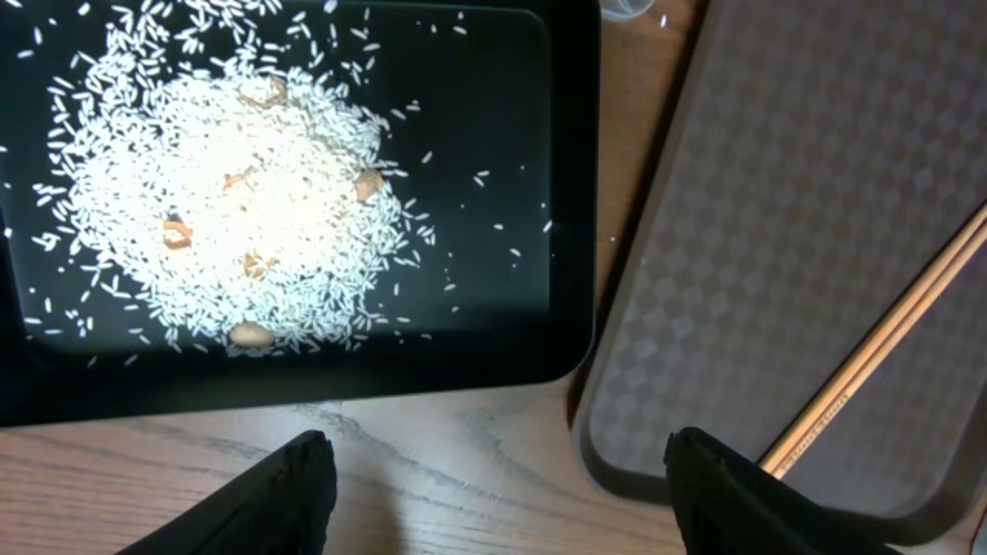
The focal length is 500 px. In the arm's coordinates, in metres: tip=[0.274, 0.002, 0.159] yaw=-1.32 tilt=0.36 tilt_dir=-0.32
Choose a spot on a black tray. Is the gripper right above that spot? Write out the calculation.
Black tray: pixel (501, 82)
Spot straight below the gripper: (430, 295)
Offset right in the image ≈ 0.035 m
Offset up in the image ≈ 0.106 m
Image right, in the arm's axes = (cos(yaw), sin(yaw)) = (cos(-1.32), sin(-1.32)) = (0.248, -0.969)
Image up, in the arm's axes = (-sin(yaw), cos(yaw)) = (0.969, 0.248)
Move = offset right × image right + offset up × image up = 0.035 × (0.248, -0.969) + 0.106 × (0.969, 0.248) = (0.111, -0.008) m
Goal = tip + move = (0.274, 0.002) + (0.111, -0.008) = (0.385, -0.006) m
Distance to move = √(0.111² + (-0.008)²) = 0.111 m
Lined up (within 0.02 m)? 0.111 ≥ 0.02, so no
